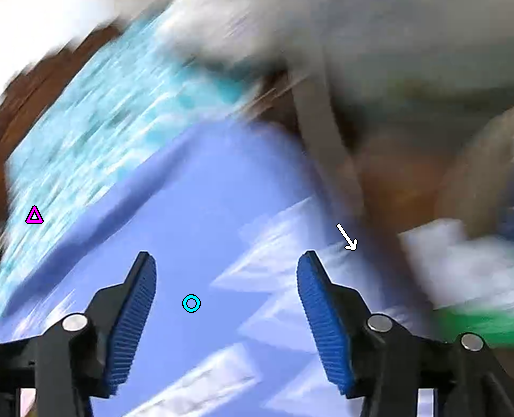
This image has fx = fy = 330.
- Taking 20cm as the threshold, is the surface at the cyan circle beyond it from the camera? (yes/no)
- yes
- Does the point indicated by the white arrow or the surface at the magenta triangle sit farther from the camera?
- the surface at the magenta triangle
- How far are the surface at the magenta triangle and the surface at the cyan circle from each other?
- approximately 101.5cm
